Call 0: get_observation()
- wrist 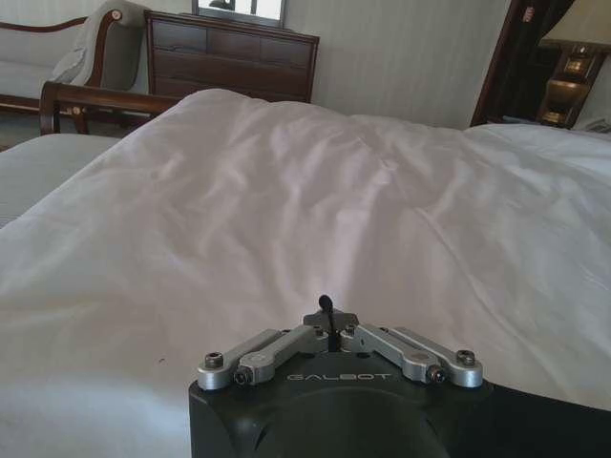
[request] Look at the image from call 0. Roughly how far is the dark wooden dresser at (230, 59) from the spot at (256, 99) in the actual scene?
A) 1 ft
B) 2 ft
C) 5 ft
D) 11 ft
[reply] C
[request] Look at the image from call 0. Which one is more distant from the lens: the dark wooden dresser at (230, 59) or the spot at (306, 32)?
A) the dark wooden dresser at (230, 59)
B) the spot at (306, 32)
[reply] B
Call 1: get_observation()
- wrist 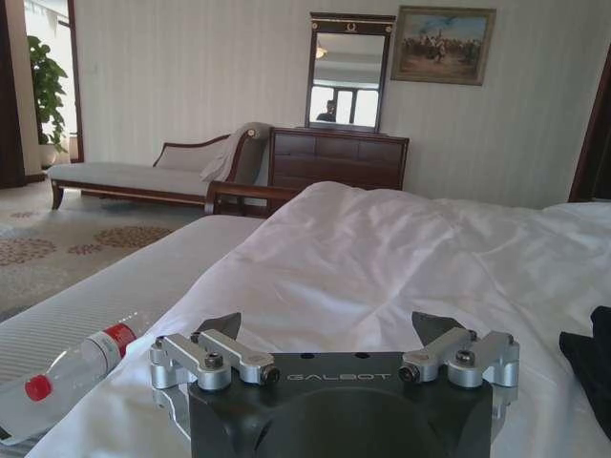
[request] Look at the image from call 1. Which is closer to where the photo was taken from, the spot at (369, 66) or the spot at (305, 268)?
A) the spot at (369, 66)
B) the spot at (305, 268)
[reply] B
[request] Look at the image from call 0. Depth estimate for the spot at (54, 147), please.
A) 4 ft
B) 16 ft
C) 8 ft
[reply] A
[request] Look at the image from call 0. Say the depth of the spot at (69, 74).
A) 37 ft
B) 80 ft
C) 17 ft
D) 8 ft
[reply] D
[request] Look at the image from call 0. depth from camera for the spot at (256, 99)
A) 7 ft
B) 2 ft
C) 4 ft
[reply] C
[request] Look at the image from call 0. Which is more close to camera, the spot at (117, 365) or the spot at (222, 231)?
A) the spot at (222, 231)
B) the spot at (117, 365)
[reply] B
